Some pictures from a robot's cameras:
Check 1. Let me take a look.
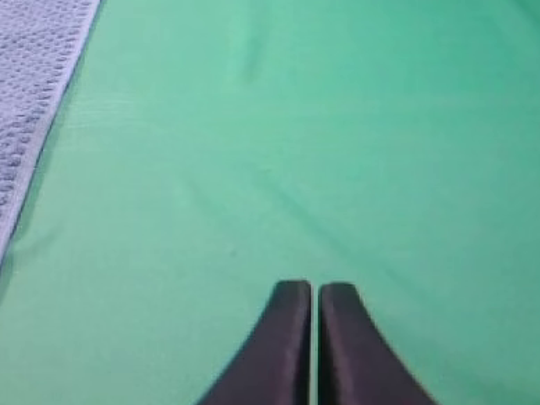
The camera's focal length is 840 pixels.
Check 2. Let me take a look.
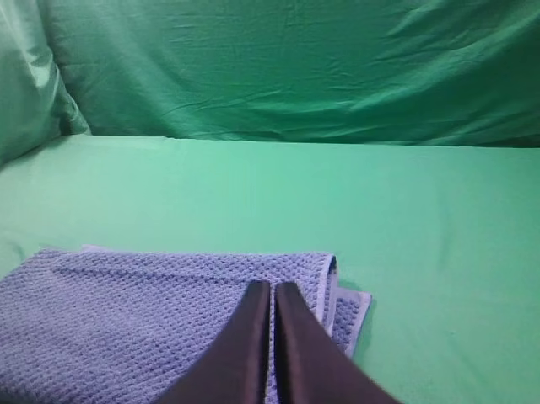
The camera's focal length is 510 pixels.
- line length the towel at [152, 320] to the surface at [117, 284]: 8.2 cm
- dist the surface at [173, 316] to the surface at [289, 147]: 40.0 cm
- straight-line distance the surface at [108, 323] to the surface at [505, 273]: 38.8 cm
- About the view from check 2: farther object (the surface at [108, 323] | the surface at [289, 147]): the surface at [289, 147]
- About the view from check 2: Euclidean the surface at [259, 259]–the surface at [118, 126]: 59.5 cm
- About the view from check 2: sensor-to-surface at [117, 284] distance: 55.5 cm
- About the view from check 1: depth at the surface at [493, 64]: 46.8 cm
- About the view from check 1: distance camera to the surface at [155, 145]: 42.2 cm
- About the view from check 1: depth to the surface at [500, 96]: 44.2 cm
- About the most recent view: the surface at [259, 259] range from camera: 55.3 cm
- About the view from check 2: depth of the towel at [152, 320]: 49.6 cm
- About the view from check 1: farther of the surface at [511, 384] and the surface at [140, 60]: the surface at [140, 60]
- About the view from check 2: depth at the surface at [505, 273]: 50.2 cm
